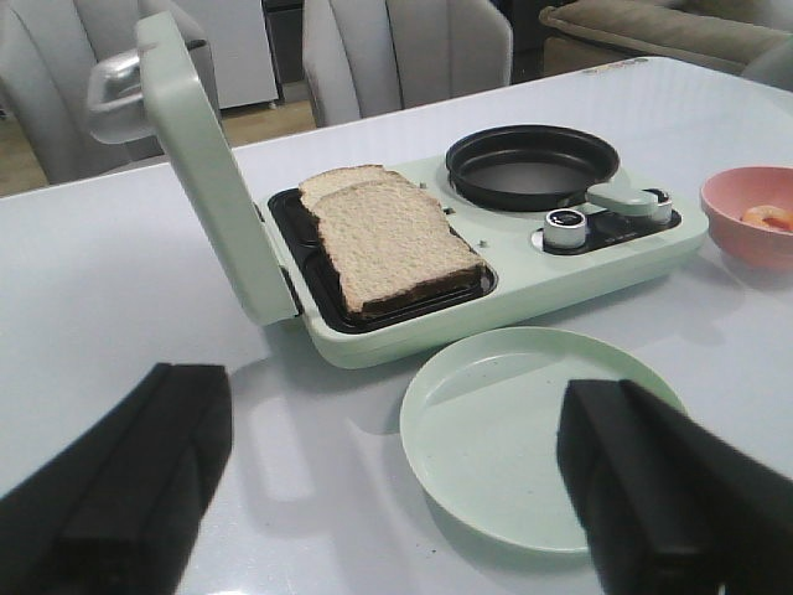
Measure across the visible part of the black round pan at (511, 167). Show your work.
True size ≈ 15.8 cm
Opposite edges: (447, 168), (616, 168)
Apparent size = 616 - 447 = 169 px
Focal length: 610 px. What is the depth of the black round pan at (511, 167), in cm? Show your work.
Distance = focal length × true size / apparent size = 610 × 15.8 / 169 = 57.0 cm
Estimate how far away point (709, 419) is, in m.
0.413
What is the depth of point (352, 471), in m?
0.395
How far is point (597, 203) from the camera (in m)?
0.499
